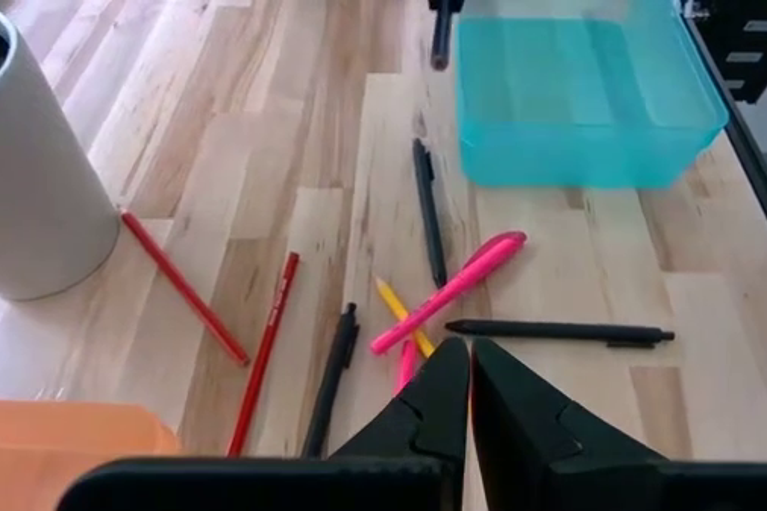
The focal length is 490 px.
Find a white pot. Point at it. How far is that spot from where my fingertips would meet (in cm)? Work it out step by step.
Where the fingertips would meet: pixel (476, 362), depth ≈ 11.0 cm
White pot: pixel (31, 225), depth ≈ 28.0 cm
Forward = object depth − fingertip depth = 28.0 − 11.0 = 17.0 cm
Right of the fingertips ≈ -24.1 cm
Down from the fingertips ≈ -4.9 cm
Total distance = √(forward² + right² + down²) = √(17.0² + (-24.1)² + (-4.9)²) = 29.9 cm
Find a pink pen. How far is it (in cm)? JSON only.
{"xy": [496, 250], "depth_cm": 33.7}
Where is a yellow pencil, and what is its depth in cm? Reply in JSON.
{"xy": [388, 296], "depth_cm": 32.6}
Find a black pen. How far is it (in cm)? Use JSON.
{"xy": [344, 338], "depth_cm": 30.9}
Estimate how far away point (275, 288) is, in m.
0.333
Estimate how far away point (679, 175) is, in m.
0.394
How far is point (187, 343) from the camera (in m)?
0.311
